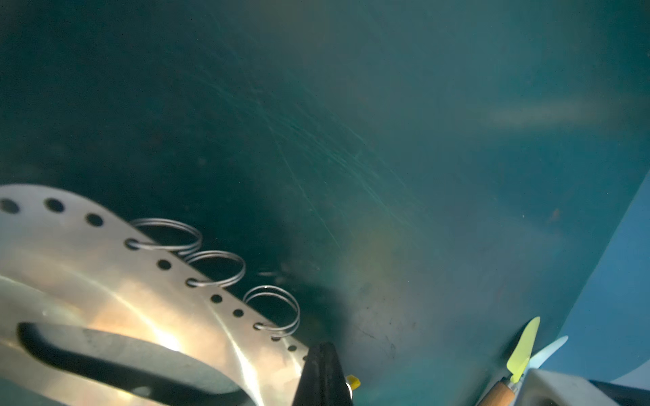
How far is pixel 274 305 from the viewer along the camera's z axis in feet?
0.408

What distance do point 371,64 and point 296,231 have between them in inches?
3.36

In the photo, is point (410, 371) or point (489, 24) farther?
point (410, 371)

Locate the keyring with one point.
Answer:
[194,246]

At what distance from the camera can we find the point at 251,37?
8.6 centimetres

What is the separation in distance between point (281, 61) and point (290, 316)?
0.392 ft

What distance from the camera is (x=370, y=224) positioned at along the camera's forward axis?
139 mm

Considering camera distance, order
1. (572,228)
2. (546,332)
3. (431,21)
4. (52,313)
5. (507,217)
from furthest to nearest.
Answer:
1. (546,332)
2. (572,228)
3. (507,217)
4. (431,21)
5. (52,313)

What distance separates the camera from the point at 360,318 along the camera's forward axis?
16.0cm

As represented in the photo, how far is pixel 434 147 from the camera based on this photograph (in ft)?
0.473

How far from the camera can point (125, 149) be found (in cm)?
7.9

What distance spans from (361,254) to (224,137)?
3.85 inches

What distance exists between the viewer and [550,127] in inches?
7.89

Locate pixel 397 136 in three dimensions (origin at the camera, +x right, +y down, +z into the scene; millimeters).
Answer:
(43, -44, 129)

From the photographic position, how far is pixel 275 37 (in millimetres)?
89

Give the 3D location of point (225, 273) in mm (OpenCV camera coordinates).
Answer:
(-45, 23, 107)

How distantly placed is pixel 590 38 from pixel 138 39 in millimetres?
312

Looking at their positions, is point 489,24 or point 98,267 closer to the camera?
point 98,267
